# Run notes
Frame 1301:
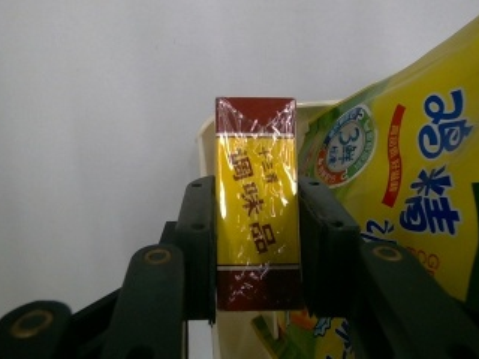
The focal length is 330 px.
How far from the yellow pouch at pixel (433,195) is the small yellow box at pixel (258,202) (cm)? Roughly 5.5 cm in a straight line.
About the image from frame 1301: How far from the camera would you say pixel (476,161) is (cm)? Roughly 8.9 cm from the viewpoint.
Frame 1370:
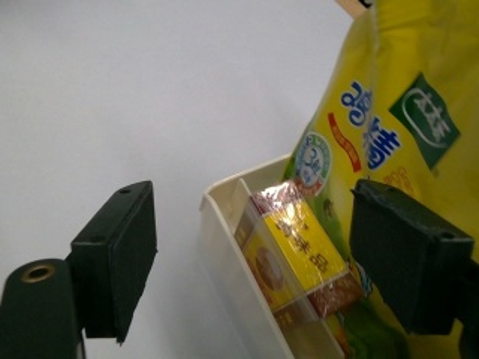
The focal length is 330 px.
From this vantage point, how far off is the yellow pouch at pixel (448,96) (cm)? Estimated at 11.3 cm.
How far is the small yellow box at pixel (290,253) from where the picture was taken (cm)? I'd say 14.6 cm.
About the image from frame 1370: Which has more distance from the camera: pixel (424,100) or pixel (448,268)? Looks like pixel (424,100).
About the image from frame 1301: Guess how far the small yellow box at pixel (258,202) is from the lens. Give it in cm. Depth: 9.2 cm.
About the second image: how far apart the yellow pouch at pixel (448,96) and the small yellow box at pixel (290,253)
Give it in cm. My estimate is 8.5 cm.
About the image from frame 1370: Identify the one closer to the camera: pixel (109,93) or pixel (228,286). The closer one is pixel (228,286).
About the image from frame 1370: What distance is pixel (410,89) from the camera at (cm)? Maybe 12.9 cm.
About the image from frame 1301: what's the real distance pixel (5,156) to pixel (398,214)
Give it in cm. approx 23.2 cm
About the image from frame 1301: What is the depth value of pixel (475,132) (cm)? The camera is 9.3 cm from pixel (475,132).
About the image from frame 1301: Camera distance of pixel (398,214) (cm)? Looks like 11.6 cm.
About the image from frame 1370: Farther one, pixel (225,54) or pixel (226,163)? Pixel (225,54) is the farther one.
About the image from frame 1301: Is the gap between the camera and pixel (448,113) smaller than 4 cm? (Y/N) N.
